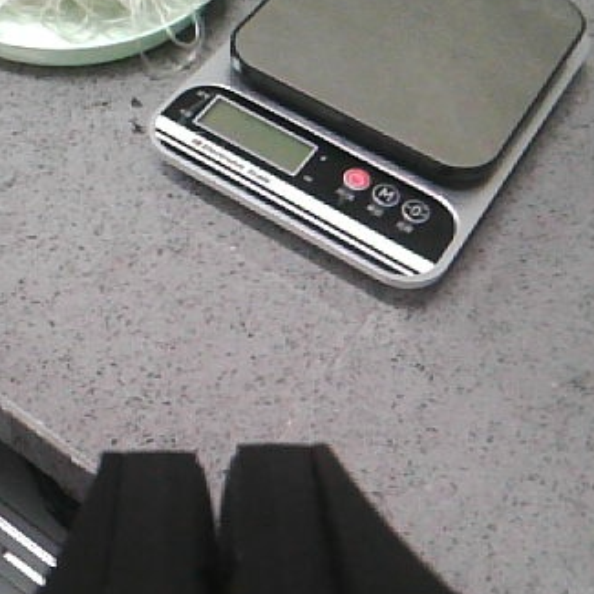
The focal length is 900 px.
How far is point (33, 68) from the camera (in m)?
0.451
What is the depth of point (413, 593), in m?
0.080
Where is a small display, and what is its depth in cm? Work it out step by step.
Position in the image: (223, 117)
Edge pixels: (205, 108), (305, 162)
Span in the image = √((305 − 205)² + (162 − 108)²) = 114 px
Real span ≈ 5.3 cm
Depth = focal length × real span / span in the image = 900 × 5.3 / 114 = 41.8 cm
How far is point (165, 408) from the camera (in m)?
0.348
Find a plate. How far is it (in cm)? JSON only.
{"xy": [15, 37], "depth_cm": 44.7}
